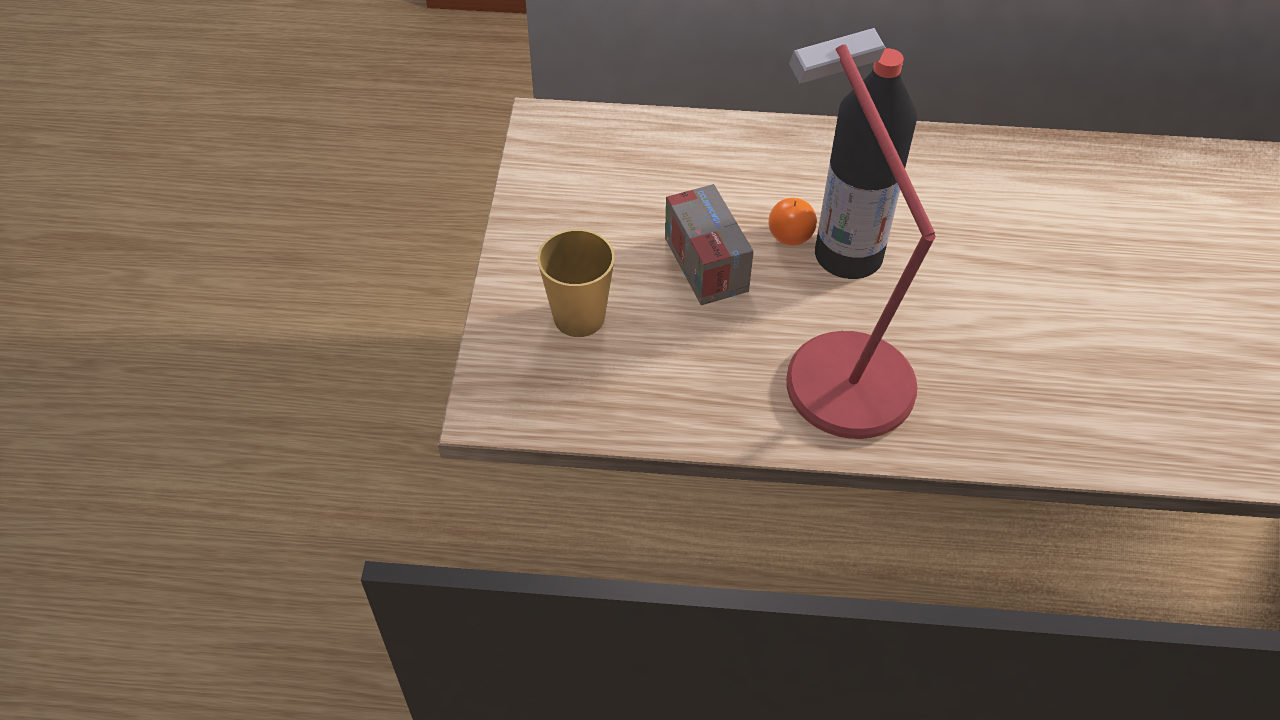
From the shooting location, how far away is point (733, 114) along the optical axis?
173.1 centimetres

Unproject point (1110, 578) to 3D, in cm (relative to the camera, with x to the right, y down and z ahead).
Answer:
(84.1, 39.0, 219.2)

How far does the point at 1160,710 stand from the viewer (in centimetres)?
121.4

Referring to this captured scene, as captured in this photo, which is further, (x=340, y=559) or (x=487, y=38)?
(x=487, y=38)

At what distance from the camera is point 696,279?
150.0 centimetres

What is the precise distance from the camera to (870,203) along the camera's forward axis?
4.715 ft

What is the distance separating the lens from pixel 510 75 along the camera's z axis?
3028 mm

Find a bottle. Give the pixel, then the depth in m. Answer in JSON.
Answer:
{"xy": [864, 175], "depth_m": 1.404}

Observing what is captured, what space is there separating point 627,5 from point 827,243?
22.51 inches

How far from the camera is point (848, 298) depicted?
4.997 ft

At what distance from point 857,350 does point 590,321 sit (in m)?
0.32

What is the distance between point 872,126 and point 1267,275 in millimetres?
690

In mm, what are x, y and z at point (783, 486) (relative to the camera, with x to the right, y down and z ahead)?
(270, 238, 2306)

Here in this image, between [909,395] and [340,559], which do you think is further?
[340,559]

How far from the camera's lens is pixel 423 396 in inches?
95.65

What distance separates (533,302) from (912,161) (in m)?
0.56

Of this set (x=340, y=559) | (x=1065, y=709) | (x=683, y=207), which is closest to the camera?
(x=1065, y=709)

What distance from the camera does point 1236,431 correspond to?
1404 millimetres
